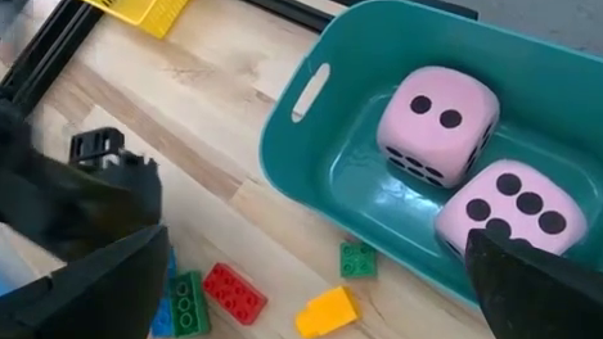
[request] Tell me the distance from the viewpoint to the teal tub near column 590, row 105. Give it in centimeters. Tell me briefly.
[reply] The range from the camera to the teal tub near column 590, row 105 is 32.4 cm.
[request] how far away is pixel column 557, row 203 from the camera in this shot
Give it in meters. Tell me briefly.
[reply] Seen from the camera, pixel column 557, row 203 lies at a depth of 0.303 m.
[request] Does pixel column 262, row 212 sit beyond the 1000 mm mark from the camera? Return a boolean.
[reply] false
